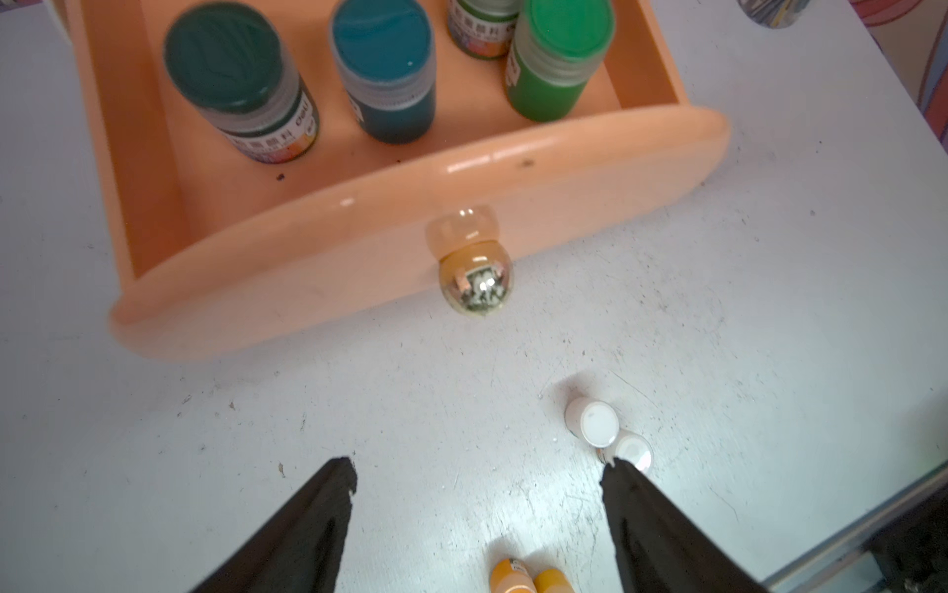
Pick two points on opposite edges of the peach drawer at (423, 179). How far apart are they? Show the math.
Actual size ≈ 18.8 cm
Edge pixels: (100, 179), (701, 179)
Size in pixels = 701 − 100 = 601 px
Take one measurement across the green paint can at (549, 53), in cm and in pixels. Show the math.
Actual size ≈ 3.2 cm
Edge pixels: (512, 44), (598, 67)
Size in pixels = √((598 − 512)² + (67 − 44)²) = 89 px
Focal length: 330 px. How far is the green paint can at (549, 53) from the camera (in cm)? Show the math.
Depth = focal length × actual size / size in pixels = 330 × 3.2 / 89 = 11.9 cm
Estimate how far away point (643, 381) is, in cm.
30.4
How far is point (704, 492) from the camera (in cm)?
28.9
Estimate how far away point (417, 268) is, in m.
0.095
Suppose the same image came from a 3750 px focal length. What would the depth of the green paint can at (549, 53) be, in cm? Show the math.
Depth = focal length × actual size / size in pixels = 3750 × 3.2 / 89 = 134.8 cm
